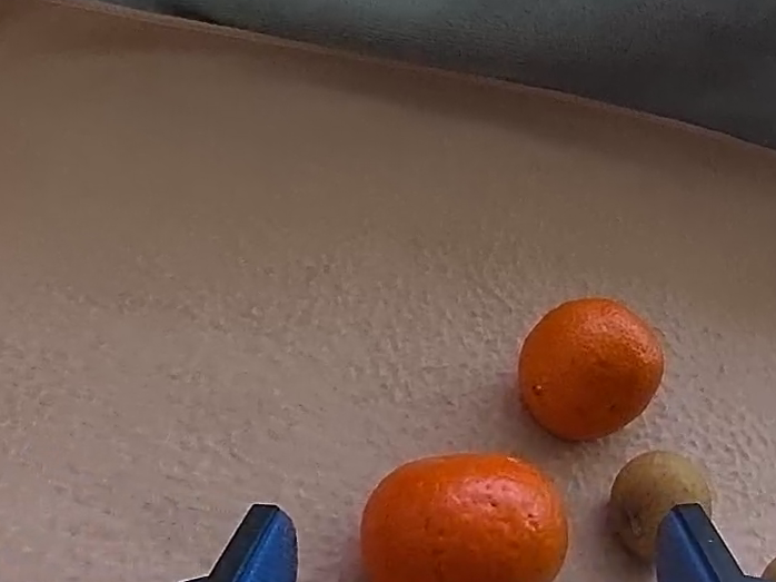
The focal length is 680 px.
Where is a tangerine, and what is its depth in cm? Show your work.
Location: (463, 534)
Endpoints: (361, 556), (566, 516)
Size in pixels = √((566 - 361)² + (556 - 516)²) = 209 px
Physical size ≈ 3.9 cm
Depth = focal length · physical size / size in pixels = 680 · 3.9 / 209 = 12.7 cm
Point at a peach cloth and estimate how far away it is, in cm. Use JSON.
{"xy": [60, 284], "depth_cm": 15.4}
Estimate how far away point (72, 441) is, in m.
0.130
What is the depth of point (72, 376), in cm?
14.0
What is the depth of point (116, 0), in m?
0.224
